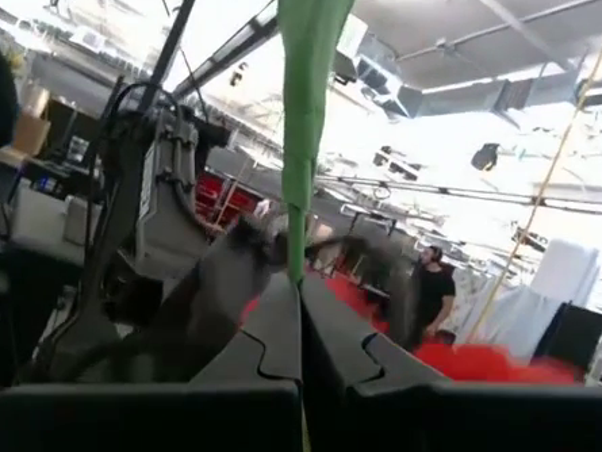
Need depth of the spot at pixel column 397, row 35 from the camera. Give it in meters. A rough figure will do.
3.4 m
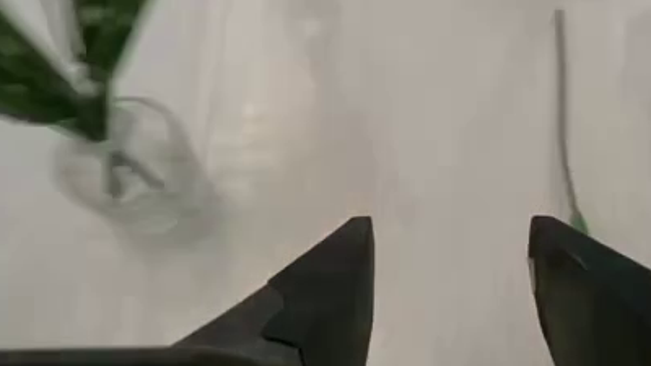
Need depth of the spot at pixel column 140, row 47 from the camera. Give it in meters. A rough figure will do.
0.4 m
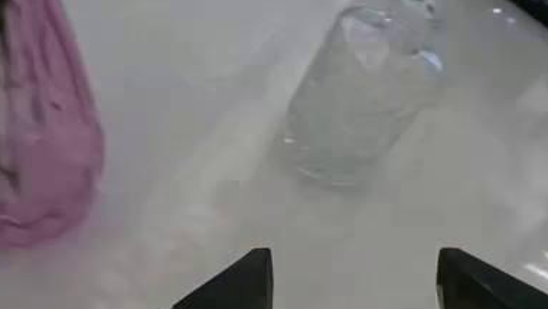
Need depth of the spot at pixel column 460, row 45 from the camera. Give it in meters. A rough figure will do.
0.5 m
